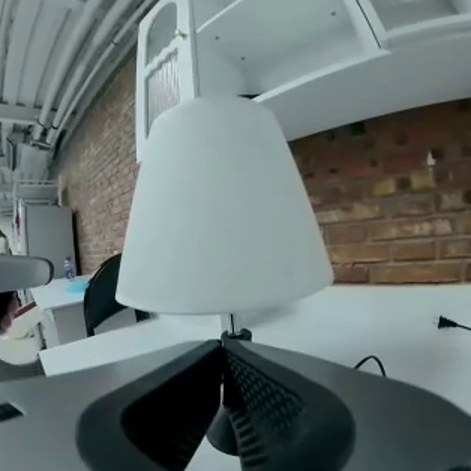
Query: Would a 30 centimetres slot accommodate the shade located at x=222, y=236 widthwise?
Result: Yes
